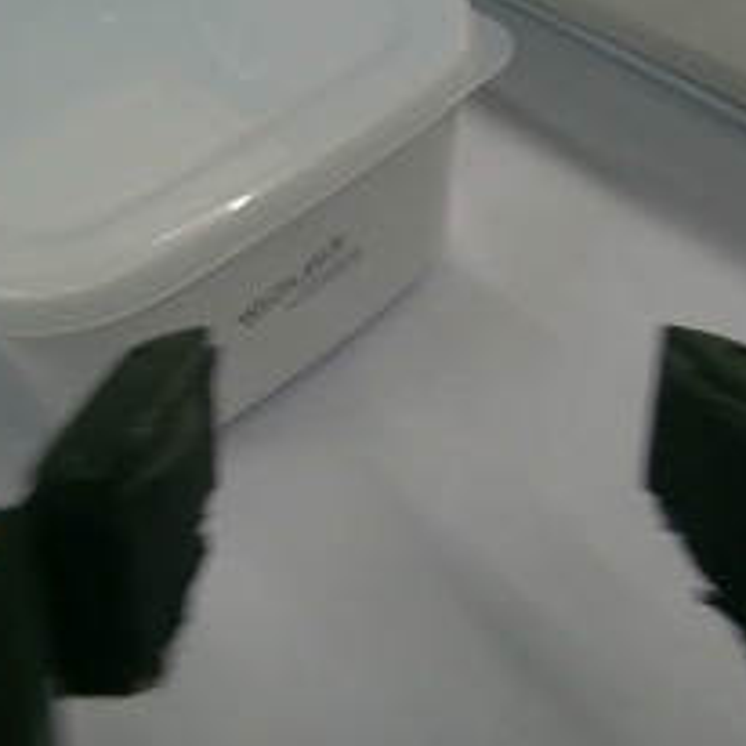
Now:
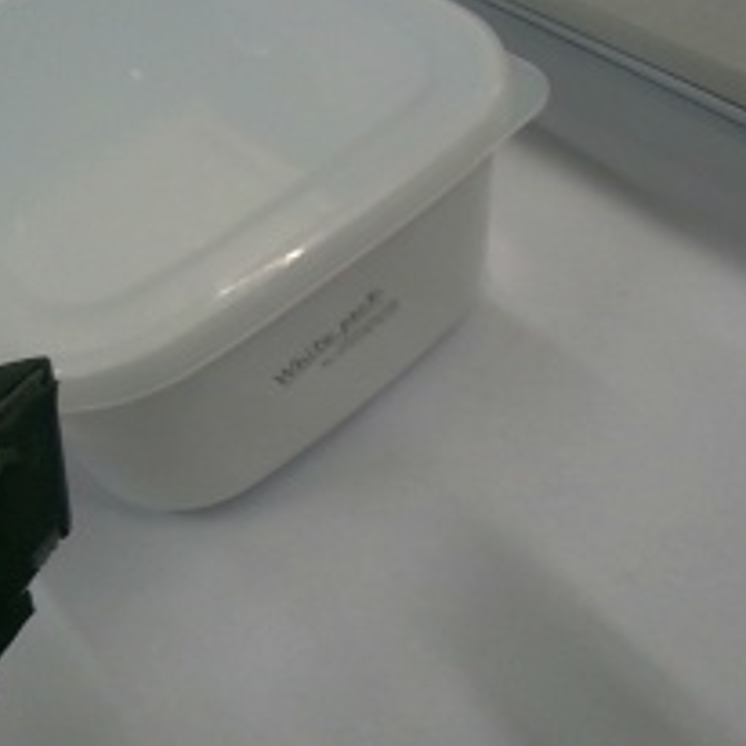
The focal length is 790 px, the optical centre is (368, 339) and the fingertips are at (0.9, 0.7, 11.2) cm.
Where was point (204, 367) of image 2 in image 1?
[169, 300]
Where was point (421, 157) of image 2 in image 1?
[386, 103]
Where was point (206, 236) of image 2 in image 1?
[172, 175]
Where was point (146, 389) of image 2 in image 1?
[112, 315]
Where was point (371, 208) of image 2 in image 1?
[335, 149]
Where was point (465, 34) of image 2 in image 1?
out of view
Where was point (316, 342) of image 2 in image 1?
[280, 283]
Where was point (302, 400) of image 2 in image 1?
[267, 341]
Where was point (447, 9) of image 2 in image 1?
out of view
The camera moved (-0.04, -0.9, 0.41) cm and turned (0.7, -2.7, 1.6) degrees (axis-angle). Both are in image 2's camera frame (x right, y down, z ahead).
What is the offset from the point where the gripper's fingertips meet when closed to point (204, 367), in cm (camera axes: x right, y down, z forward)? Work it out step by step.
In image 1: (169, 300)
Lens distortion: small
Corrected for the turn = (169, 300) rotated by (-0.7, 2.7, -1.6) degrees = (207, 315)
Shift in y = 315 − 367 = -52 px
Pixels from centre = 315 − 339 = -24 px
Depth = (focal length × move down − pixels from centre × move ahead) ÷ shift = (790 × (-0.9) − (-24) × 0.41) ÷ (-52) = (-711 − (-9.84)) ÷ (-52) = -701.16 ÷ (-52) = 13.5 cm
Right of the camera = (x − centre x) × depth ÷ focal length = (204 − 368) × 13.5 ÷ 790 = -2.8 cm
Down from the camera = (y − centre y) × depth ÷ focal length = (367 − 339) × 13.5 ÷ 790 = 0.5 cm
From the fingertips = (right, down, depth) − fingertips = (-2.8, 0.5, 13.5) − (0.9, 0.7, 11.2) = (-3.7, -0.2, 2.3) cm
If I closed now, would that point be between the fingertips? no
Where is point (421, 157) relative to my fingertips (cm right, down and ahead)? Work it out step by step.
In image 1: (386, 103)
Lens distortion: small
Corrected for the turn = (386, 103) rotated by (-0.7, 2.7, -1.6) degrees = (417, 112)
Shift in y = 112 − 157 = -45 px
Pixels from centre = 112 − 339 = -227 px
Depth = (focal length × move down − pixels from centre × move ahead) ÷ shift = (790 × (-0.9) − (-227) × 0.41) ÷ (-45) = (-711 − (-93.07)) ÷ (-45) = -617.93 ÷ (-45) = 13.7 cm
Right of the camera = (x − centre x) × depth ÷ focal length = (421 − 368) × 13.7 ÷ 790 = 0.9 cm
Down from the camera = (y − centre y) × depth ÷ focal length = (157 − 339) × 13.7 ÷ 790 = -3.2 cm
From the fingertips = (right, down, depth) − fingertips = (0.9, -3.2, 13.7) − (0.9, 0.7, 11.2) = (0.0, -3.9, 2.5) cm
If I closed now, would that point be between the fingertips? no
